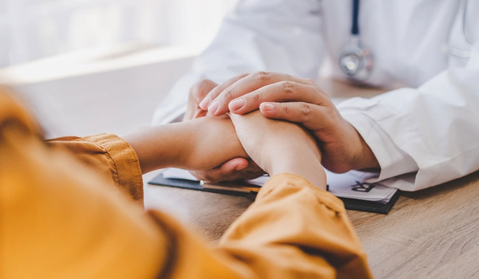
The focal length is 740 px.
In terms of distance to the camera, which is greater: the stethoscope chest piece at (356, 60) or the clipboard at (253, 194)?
The stethoscope chest piece is the more distant one.

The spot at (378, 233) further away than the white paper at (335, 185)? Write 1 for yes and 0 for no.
0

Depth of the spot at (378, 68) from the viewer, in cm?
The depth is 98.0 cm.

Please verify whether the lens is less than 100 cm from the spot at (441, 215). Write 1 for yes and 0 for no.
1

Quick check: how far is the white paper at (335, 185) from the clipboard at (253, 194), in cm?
Approximately 7.7 cm.

